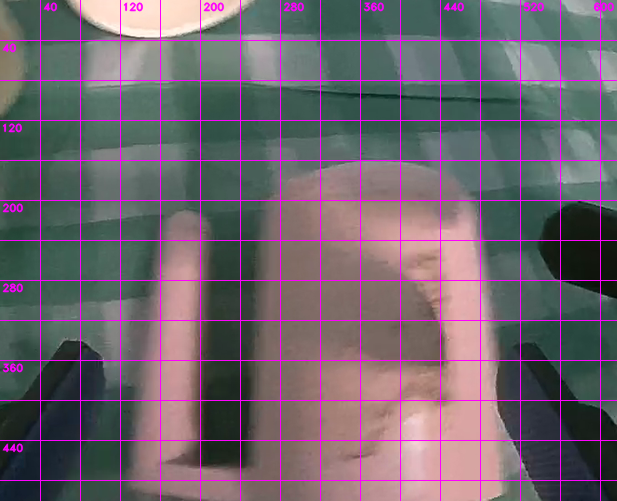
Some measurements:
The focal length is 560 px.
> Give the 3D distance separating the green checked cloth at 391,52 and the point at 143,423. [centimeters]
20 cm.
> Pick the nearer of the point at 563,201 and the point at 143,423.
The point at 143,423.
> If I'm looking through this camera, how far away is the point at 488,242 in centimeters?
23 cm.
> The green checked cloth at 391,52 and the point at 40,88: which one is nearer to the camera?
The point at 40,88.
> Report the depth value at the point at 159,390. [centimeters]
18 cm.
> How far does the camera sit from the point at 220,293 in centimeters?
20 cm.
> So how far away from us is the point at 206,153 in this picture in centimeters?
22 cm.
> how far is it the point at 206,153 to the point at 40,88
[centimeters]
8 cm.
